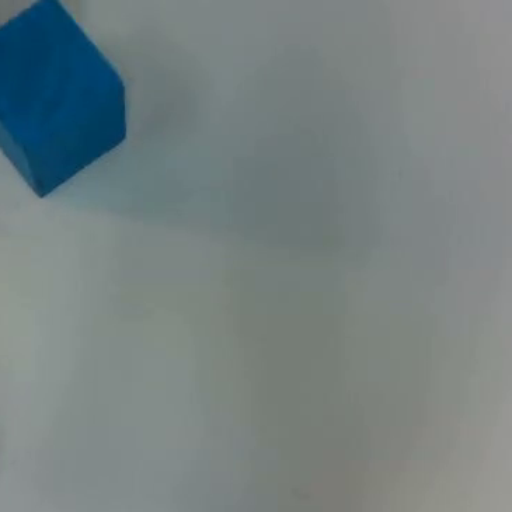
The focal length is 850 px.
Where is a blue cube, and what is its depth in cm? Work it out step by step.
Pixel: (42, 87)
Edge pixels: (0, 28), (93, 160)
Apparent size = √((93 − 0)² + (160 − 28)²) = 161 px
True size ≈ 6.5 cm
Distance = focal length × true size / apparent size = 850 × 6.5 / 161 = 34.3 cm
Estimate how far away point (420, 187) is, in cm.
38.6
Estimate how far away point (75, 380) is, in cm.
36.3
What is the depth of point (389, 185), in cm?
38.5
